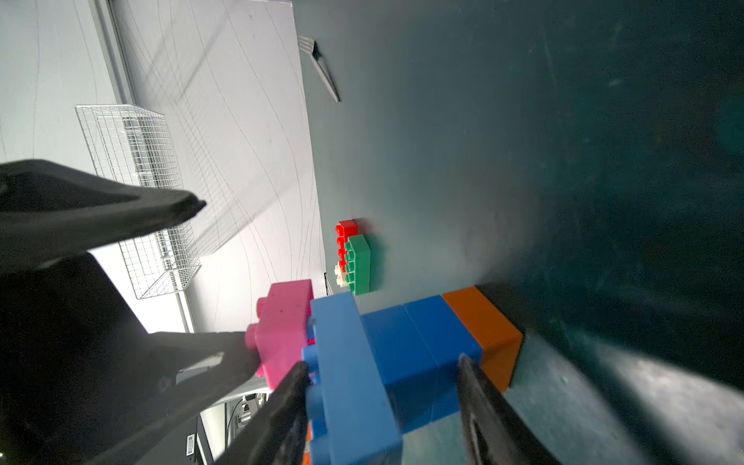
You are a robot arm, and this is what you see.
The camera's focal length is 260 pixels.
The lateral offset of the green brick at pixel column 357, row 247 from the gripper fingertips is 2.0cm to the left.
The forward distance from the fingertips along the gripper's pointing direction to the green brick at pixel column 357, row 247 is 18.3cm.
